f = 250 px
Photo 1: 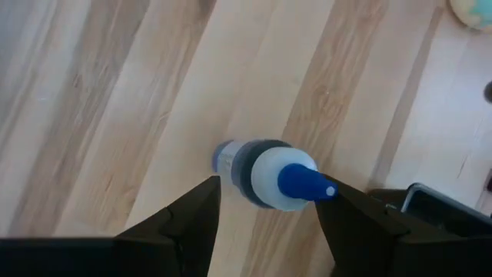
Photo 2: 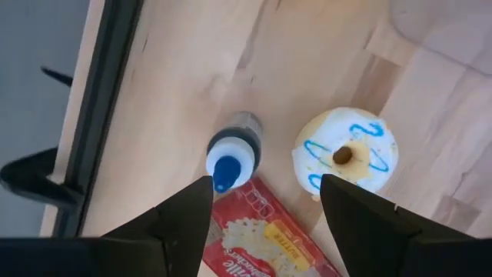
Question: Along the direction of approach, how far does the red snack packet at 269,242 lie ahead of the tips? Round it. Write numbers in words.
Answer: ten centimetres

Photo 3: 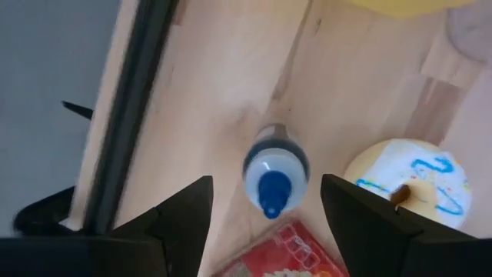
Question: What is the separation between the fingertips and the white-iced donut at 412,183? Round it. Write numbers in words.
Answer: twelve centimetres

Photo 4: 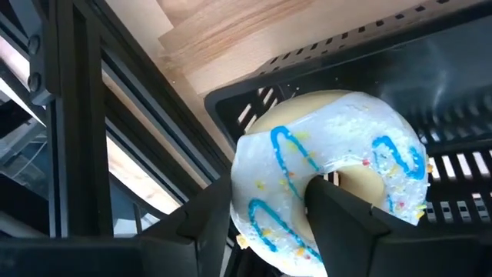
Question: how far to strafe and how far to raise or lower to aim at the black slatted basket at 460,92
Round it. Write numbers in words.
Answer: right ten centimetres; up four centimetres

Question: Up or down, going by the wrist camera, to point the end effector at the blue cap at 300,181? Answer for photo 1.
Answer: up

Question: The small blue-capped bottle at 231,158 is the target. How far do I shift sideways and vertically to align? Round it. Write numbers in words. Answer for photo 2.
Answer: left two centimetres; up zero centimetres

